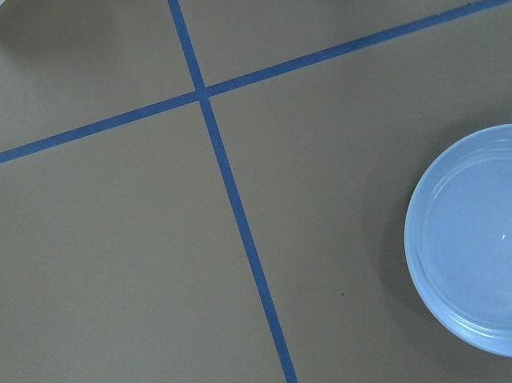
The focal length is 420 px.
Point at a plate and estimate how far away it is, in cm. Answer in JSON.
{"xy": [458, 222], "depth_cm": 38.1}
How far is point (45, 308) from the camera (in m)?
0.39
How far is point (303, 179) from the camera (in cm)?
38.9
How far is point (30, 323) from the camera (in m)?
0.39
